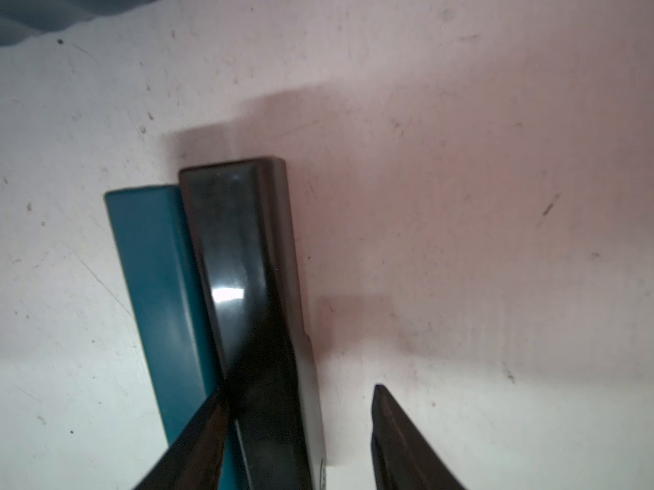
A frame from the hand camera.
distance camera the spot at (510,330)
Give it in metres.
About 0.110 metres from the camera.
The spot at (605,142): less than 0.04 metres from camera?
no
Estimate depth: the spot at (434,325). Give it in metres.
The spot at (434,325) sits about 0.113 metres away.
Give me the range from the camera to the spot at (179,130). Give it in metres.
Roughly 0.102 metres.
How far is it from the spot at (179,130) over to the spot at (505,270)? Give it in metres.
It comes to 0.131 metres.
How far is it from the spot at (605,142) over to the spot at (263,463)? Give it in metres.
roughly 0.149 metres
